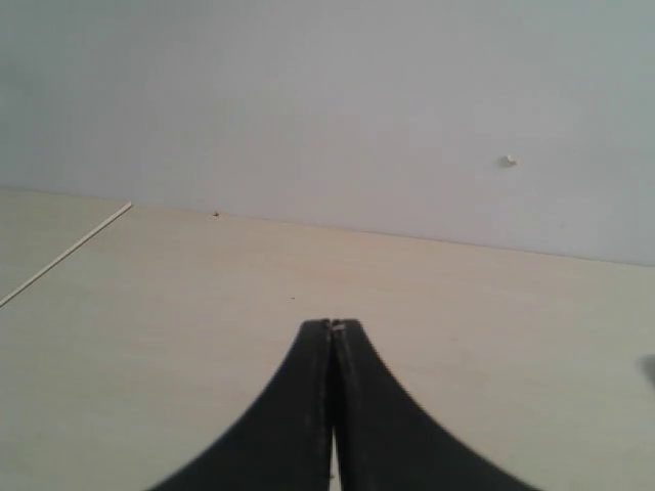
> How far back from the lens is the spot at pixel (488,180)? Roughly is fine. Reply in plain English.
Depth: 66 cm.
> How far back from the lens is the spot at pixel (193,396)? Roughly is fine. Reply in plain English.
Depth: 41 cm.
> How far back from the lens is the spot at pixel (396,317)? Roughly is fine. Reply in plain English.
Depth: 52 cm.
